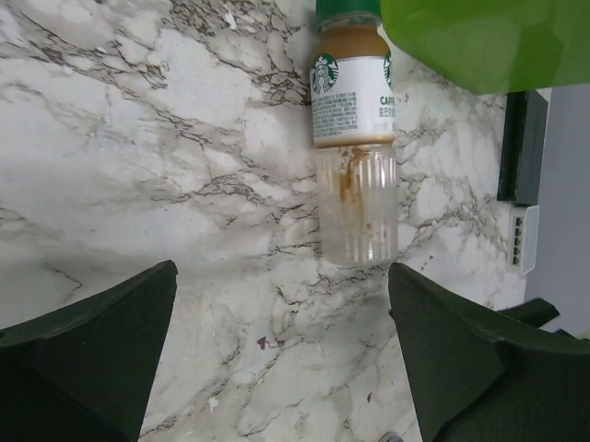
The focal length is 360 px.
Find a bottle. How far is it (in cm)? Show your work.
Position in the image: (353, 105)
Opposite edges: (313, 134), (392, 129)
Apparent span = √((392 - 313)² + (134 - 129)²) = 79 px
True span ≈ 5.0 cm
Depth = focal length × true span / apparent span = 360 × 5.0 / 79 = 22.8 cm
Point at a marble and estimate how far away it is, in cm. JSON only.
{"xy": [154, 115], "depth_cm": 17.8}
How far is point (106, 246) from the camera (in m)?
0.168
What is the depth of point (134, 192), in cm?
17.5
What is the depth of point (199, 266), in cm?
20.2
